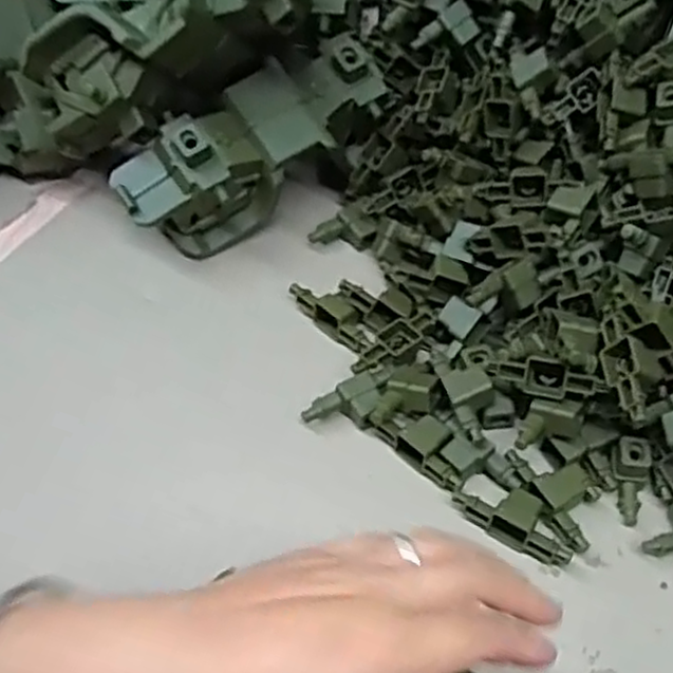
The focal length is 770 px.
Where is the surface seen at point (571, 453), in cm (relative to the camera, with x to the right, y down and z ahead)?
(13.0, 6.4, 40.8)

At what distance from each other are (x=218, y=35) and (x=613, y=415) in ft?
1.017

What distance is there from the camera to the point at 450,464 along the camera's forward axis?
16.14 inches

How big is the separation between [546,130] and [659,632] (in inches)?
12.73

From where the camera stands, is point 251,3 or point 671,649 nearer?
point 671,649

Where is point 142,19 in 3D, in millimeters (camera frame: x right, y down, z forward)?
(-111, -183, 499)

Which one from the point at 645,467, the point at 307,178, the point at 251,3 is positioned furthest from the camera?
the point at 307,178

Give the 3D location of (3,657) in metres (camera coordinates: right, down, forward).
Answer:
(-0.096, 0.094, 0.229)

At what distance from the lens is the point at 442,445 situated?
415mm

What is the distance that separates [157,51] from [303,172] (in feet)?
0.470

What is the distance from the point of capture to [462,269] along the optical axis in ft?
1.556

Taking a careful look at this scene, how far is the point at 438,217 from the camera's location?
49.1 cm

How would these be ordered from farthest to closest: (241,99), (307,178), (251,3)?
(307,178), (241,99), (251,3)

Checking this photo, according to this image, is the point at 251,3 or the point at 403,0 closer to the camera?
the point at 251,3

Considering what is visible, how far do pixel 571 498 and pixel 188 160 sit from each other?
300mm

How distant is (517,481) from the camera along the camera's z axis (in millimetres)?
401

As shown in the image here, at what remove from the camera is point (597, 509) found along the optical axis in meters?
0.402

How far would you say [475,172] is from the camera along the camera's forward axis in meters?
0.512

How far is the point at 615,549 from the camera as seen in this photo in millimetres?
388

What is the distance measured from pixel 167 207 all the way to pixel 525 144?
23.5 cm

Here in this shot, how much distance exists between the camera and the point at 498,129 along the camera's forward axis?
0.520 meters

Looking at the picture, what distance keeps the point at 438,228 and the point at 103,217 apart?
230mm
